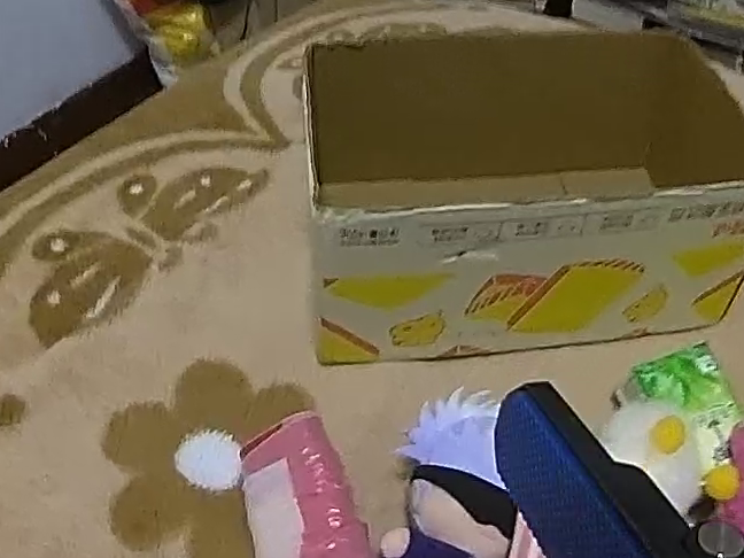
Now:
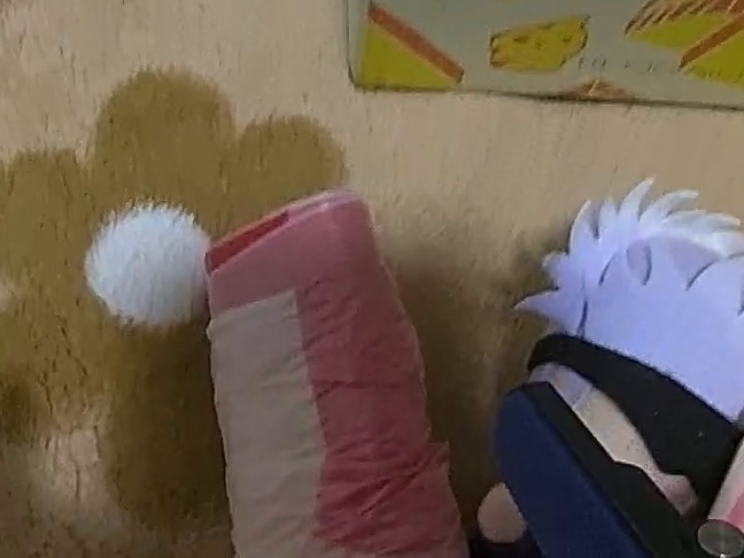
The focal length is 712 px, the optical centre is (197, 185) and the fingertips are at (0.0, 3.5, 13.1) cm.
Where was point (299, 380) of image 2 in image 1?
[289, 498]
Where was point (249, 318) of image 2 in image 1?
[263, 475]
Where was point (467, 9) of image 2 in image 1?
[374, 317]
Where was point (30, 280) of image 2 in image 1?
[142, 469]
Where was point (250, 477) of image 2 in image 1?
[266, 546]
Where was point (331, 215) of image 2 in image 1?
[302, 422]
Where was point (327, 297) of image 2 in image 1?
[302, 459]
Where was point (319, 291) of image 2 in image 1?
[298, 456]
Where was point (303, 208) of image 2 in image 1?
[289, 421]
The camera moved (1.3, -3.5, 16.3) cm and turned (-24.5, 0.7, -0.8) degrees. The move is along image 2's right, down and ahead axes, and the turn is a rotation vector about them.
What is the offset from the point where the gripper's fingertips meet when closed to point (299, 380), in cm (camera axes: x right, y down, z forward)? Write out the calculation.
In image 1: (289, 498)
Lens distortion: too large to triangulate
Depth ~ 13.9 cm
Right of the camera = (x - centre x) * depth / focal length = (299 - 197) * 13.9 / 712 = 2.0 cm
Down from the camera = (y - centre y) * depth / focal length = (380 - 185) * 13.9 / 712 = 3.8 cm
From the fingertips = (right, down, depth) - fingertips = (2.0, 3.8, 13.9) - (0.0, 3.5, 13.1) = (2.0, 0.3, 0.8) cm
Between the fingers? maybe
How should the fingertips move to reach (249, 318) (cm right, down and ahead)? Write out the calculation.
In image 1: (263, 475)
Lens distortion: too large to triangulate
Depth ~ 15.2 cm
Right of the camera = (x - centre x) * depth / focal length = (249 - 197) * 15.2 / 712 = 1.1 cm
Down from the camera = (y - centre y) * depth / focal length = (318 - 185) * 15.2 / 712 = 2.8 cm
From the fingertips = (right, down, depth) - fingertips = (1.1, 2.8, 15.2) - (0.0, 3.5, 13.1) = (1.1, -0.7, 2.1) cm
Between the fingers? no
